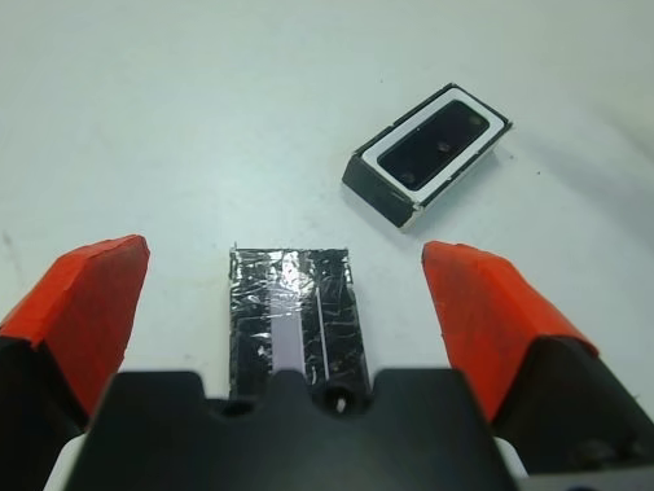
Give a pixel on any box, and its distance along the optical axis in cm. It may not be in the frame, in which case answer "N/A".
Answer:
x=381, y=166, 23 centimetres
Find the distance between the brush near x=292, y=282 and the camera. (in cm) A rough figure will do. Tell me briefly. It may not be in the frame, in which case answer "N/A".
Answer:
N/A
